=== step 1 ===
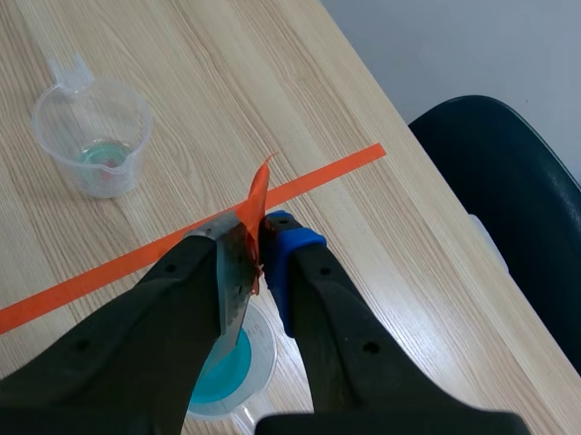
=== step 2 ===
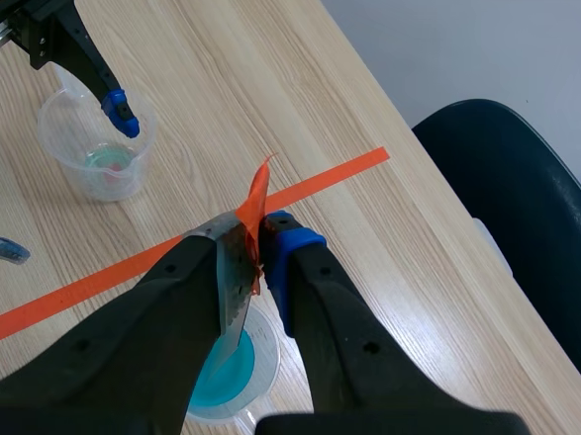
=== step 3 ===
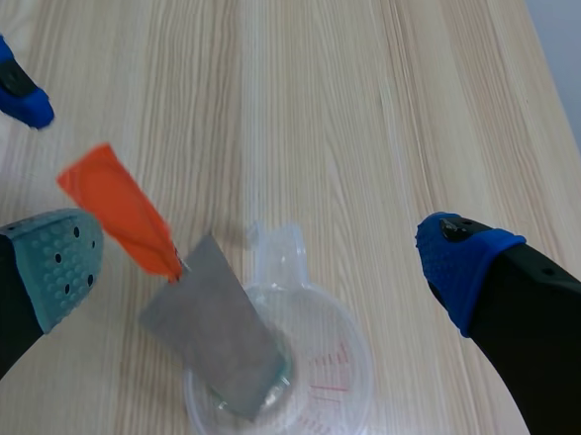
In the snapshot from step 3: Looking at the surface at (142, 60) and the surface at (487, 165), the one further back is the surface at (487, 165).
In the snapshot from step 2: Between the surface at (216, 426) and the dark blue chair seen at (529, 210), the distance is 476 millimeters.
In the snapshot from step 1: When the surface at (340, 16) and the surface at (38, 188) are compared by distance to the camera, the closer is the surface at (38, 188).
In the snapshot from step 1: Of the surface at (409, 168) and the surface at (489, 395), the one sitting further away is the surface at (409, 168).
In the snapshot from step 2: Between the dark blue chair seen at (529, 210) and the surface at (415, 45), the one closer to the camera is the dark blue chair seen at (529, 210).
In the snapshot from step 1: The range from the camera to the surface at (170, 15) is 500 millimeters.
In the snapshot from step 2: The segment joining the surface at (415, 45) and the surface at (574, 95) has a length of 532 millimeters.
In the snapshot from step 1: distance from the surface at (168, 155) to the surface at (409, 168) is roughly 313 millimeters
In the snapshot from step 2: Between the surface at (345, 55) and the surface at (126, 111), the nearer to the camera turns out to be the surface at (126, 111).
